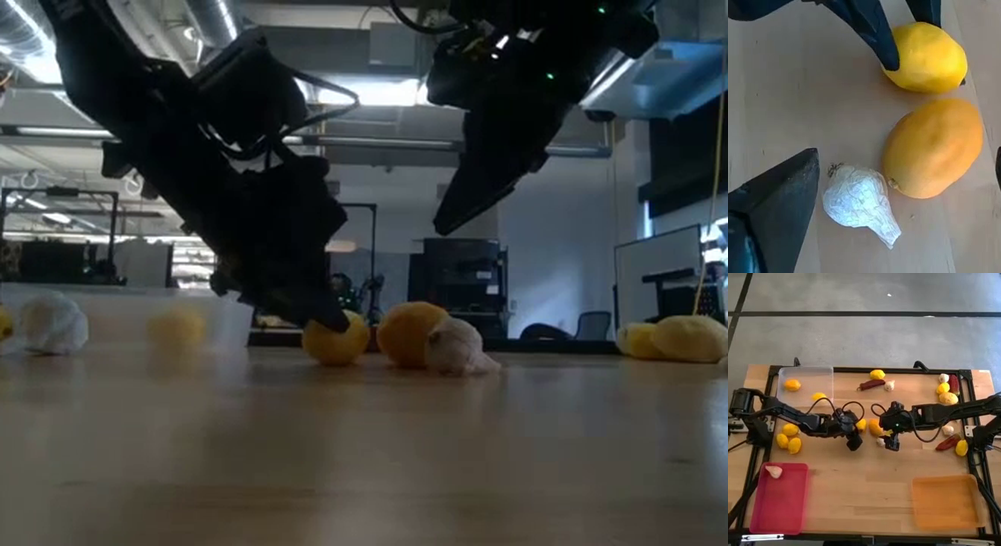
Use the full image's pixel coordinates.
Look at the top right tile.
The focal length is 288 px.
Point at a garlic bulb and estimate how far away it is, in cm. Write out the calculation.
Position in the image: (860, 202)
Opposite edges: (852, 226), (879, 173)
Size in the image = √((879 - 852)² + (226 - 173)²) = 59 px
True size ≈ 3.7 cm
Distance from the camera = focal length · true size / size in the image = 288 · 3.7 / 59 = 18.1 cm
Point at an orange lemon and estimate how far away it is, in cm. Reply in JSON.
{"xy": [933, 147], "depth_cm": 17.2}
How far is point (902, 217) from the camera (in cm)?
20.7
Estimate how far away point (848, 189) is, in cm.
17.3
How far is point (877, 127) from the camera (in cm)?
22.5
